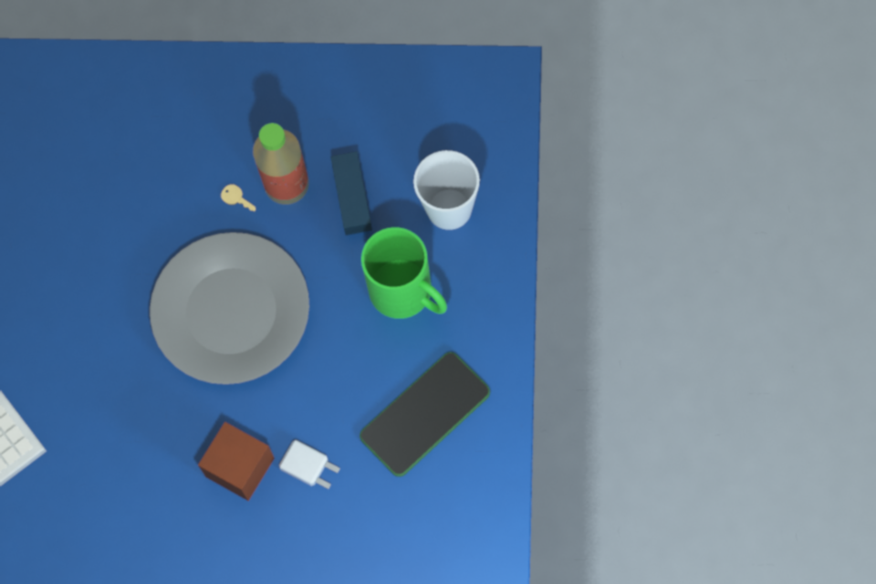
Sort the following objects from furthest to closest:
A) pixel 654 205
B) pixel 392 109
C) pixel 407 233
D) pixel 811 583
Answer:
pixel 654 205, pixel 811 583, pixel 392 109, pixel 407 233

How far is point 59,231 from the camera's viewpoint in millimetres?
2446

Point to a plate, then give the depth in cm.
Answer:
(229, 308), 239.8 cm

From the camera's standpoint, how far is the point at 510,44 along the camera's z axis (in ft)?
10.856

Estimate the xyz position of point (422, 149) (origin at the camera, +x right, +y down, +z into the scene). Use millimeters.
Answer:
(-20, -181, 2462)

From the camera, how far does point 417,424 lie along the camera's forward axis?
233.4 centimetres

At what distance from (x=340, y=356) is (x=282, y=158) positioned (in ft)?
0.829

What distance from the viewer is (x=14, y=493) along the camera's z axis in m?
2.336

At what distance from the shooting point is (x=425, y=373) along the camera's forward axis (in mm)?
2355

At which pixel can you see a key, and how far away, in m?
(234, 197), 2.448 m

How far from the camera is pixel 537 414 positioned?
3091 mm

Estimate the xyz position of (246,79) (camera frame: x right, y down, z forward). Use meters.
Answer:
(-0.247, -0.274, 2.505)

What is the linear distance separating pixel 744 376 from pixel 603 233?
330mm

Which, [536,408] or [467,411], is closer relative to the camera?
[467,411]

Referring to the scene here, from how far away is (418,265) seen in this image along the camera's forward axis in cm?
240.5

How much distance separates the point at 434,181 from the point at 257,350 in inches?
11.94

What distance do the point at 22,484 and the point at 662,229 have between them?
1.259m

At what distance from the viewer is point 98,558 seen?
2305 millimetres
